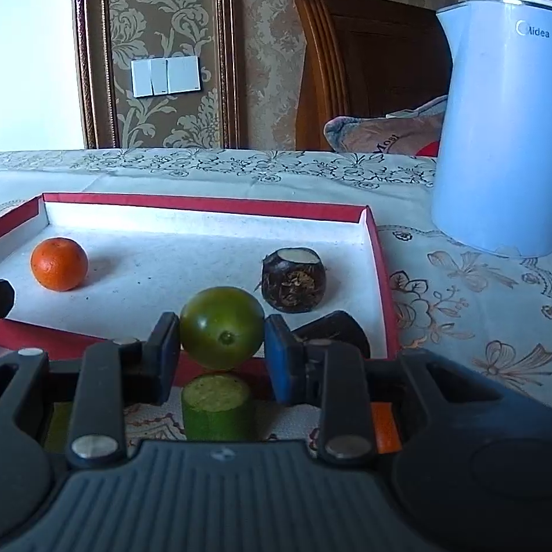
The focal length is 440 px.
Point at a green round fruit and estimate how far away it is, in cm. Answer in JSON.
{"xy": [223, 319], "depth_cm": 13.8}
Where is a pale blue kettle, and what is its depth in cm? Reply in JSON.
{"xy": [511, 169], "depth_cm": 31.5}
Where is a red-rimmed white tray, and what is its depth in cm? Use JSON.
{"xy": [155, 251], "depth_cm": 36.5}
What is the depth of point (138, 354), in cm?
10.0
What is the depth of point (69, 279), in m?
0.305
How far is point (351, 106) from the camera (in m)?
1.227
